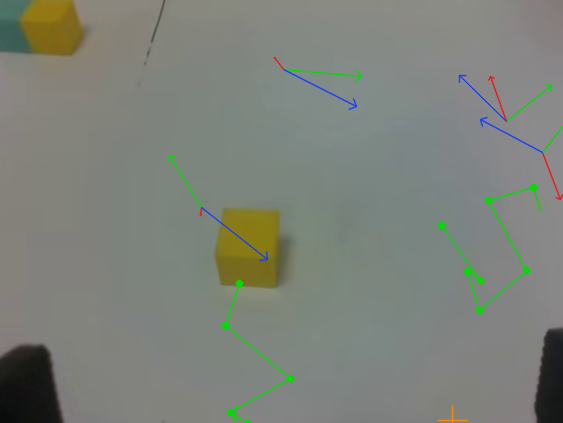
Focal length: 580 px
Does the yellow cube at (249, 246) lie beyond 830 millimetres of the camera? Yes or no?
no

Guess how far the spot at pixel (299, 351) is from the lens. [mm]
374 millimetres

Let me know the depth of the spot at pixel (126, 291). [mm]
402 millimetres

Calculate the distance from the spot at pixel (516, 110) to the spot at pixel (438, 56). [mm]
96 millimetres

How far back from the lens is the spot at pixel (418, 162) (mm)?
480 millimetres

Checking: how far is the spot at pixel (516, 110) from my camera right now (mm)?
520 millimetres

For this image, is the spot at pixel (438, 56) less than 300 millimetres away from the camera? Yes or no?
no

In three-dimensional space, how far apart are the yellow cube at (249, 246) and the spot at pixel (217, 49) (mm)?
270 millimetres

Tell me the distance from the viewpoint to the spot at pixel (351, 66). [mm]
562 millimetres

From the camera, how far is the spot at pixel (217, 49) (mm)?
578 millimetres

